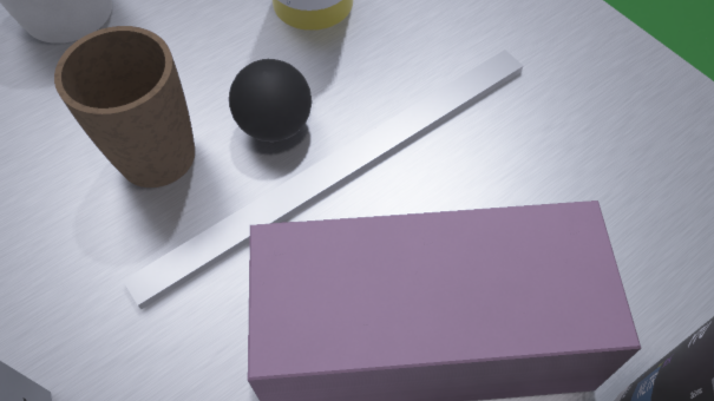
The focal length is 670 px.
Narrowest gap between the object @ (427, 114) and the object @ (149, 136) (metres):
0.034
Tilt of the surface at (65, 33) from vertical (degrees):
11
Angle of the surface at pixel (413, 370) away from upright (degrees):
2
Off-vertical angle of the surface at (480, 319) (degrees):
90
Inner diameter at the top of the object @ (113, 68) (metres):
0.042
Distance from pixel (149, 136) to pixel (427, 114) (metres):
0.135
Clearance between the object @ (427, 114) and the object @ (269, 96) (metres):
0.018
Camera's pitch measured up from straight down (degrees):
30
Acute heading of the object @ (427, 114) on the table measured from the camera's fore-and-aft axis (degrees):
56
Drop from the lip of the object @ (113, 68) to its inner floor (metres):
0.060
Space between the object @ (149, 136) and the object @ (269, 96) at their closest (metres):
0.019
